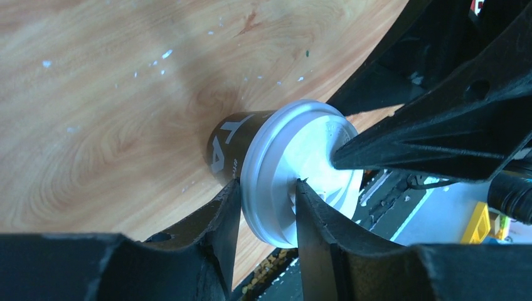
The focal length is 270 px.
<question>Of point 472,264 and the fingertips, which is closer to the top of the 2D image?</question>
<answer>the fingertips</answer>
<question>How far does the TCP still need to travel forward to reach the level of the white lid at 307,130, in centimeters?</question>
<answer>1.7</answer>
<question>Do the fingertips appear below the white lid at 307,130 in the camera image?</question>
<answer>yes</answer>
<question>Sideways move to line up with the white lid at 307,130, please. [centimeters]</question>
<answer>2.0 right</answer>
